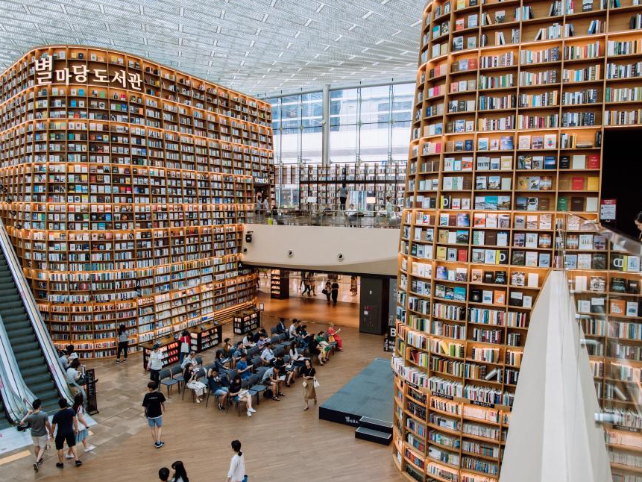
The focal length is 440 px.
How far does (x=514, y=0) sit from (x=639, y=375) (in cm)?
634

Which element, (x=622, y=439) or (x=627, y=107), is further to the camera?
(x=627, y=107)

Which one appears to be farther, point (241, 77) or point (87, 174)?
point (241, 77)

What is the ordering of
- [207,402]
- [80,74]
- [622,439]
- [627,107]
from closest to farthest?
[622,439] < [627,107] < [207,402] < [80,74]

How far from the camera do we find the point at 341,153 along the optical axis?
2159cm

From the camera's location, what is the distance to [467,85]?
619 cm

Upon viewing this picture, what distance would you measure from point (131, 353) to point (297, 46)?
10.6 m

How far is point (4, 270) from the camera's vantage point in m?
11.0

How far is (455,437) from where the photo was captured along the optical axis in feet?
20.7

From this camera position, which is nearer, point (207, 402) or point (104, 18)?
point (207, 402)

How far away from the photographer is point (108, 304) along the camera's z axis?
476 inches

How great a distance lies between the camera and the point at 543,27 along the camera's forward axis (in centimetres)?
576

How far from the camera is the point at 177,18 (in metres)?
12.0

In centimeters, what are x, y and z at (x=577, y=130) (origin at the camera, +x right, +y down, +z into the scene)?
(336, -145, 563)

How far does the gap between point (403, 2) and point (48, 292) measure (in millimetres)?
11739

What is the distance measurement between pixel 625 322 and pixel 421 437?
626 cm

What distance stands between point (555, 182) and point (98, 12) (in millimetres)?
11929

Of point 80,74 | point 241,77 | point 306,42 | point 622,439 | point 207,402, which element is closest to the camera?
point 622,439

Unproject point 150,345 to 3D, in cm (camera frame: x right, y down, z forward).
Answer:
(-422, 260, 1101)

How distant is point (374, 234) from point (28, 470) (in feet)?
30.1

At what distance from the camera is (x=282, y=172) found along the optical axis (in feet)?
70.7

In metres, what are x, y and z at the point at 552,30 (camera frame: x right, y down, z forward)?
(3.04, -2.75, 5.66)

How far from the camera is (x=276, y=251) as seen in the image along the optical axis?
14.9 metres
